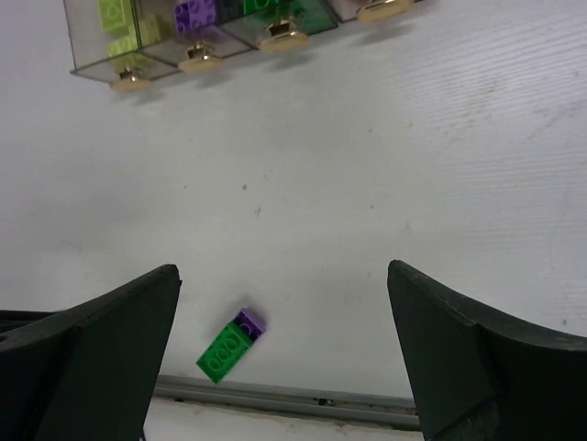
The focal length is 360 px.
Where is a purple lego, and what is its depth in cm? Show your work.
Pixel: (249, 323)
Endpoints: (238, 312), (260, 334)
Span in pixels = √((260 − 238)² + (334 − 312)²) = 31 px
Actual span ≈ 3.0 cm
Depth = focal length × actual span ÷ span in pixels = 360 × 3.0 ÷ 31 = 34.8 cm
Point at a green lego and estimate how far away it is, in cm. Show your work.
Pixel: (227, 349)
Endpoints: (212, 342), (236, 363)
Span in pixels = √((236 − 212)² + (363 − 342)²) = 32 px
Actual span ≈ 3.1 cm
Depth = focal length × actual span ÷ span in pixels = 360 × 3.1 ÷ 32 = 34.9 cm
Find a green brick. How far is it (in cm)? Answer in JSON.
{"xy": [111, 18], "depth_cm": 35.5}
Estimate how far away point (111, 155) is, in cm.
41.1
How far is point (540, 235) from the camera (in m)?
0.269
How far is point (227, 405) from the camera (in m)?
0.405
